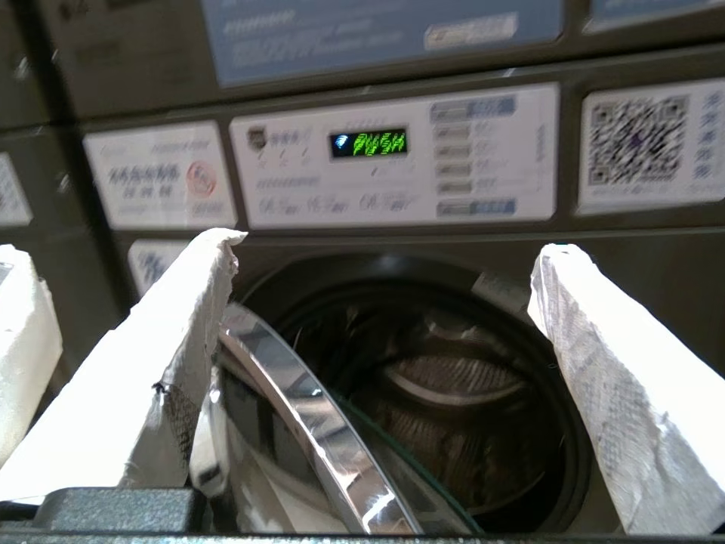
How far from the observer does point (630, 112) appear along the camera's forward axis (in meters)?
0.349

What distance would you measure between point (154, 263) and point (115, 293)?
0.295 feet

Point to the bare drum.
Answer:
(445,393)

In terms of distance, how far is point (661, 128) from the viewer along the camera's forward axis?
0.349 m

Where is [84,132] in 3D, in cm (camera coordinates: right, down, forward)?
(-28.3, -14.1, 48.3)

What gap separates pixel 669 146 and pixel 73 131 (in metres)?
0.540

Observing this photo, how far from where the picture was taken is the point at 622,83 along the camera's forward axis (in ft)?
1.124

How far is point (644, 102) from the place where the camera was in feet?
1.129

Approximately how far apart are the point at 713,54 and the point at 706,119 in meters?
0.041

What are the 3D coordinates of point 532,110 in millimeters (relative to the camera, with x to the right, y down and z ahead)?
(120, -116, 360)

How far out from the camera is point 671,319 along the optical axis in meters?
0.413

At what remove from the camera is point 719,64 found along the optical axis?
326mm

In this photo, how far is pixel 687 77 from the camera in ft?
1.091

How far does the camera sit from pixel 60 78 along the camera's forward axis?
0.473 m
